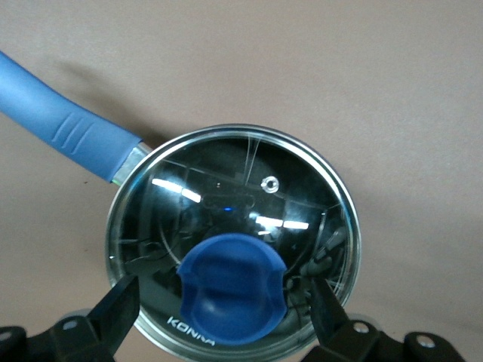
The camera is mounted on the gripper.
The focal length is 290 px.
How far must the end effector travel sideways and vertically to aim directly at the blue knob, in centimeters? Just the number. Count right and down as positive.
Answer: [0.4, -1.0]
